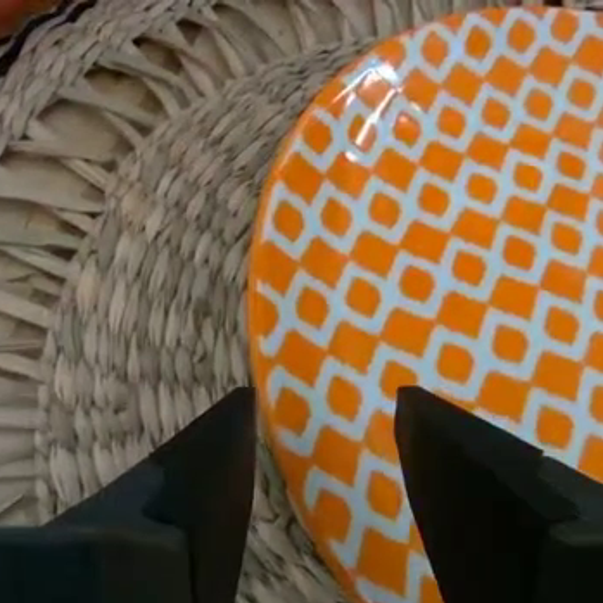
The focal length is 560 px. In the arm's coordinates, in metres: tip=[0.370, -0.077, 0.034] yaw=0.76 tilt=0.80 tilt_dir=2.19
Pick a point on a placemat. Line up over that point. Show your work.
Placemat: pixel (14, 329)
Where the gripper would land: (313, 431)
Error right in the image ~ -0.075 m
Error up in the image ~ 0.031 m
Image right, in the arm's axes = (cos(yaw), sin(yaw)) = (cos(0.76), sin(0.76)) = (0.725, 0.689)
Image up, in the arm's axes = (-sin(yaw), cos(yaw)) = (-0.689, 0.725)
Move = error right * image right + error up * image up = -0.075 * (0.725, 0.689) + 0.031 * (-0.689, 0.725) = (-0.076, -0.029) m
New position = tip + move = (0.370, -0.077) + (-0.076, -0.029) = (0.294, -0.106) m
Length of the move = sqrt((-0.076)**2 + (-0.029)**2) = 0.081 m
Lined up before moving (within 0.02 m)? 0.081 >= 0.02, so no
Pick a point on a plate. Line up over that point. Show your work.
Plate: pixel (548, 260)
Where the gripper would land: (313, 431)
Error right in the image ~ 0.071 m
Error up in the image ~ 0.053 m
Image right, in the arm's axes = (cos(yaw), sin(yaw)) = (cos(0.76), sin(0.76)) = (0.725, 0.689)
Image up, in the arm's axes = (-sin(yaw), cos(yaw)) = (-0.689, 0.725)
Move = error right * image right + error up * image up = 0.071 * (0.725, 0.689) + 0.053 * (-0.689, 0.725) = (0.015, 0.087) m
New position = tip + move = (0.370, -0.077) + (0.015, 0.087) = (0.385, 0.010) m
Length of the move = sqrt(0.015**2 + 0.087**2) = 0.088 m
Lined up before moving (within 0.02 m)? 0.088 >= 0.02, so no
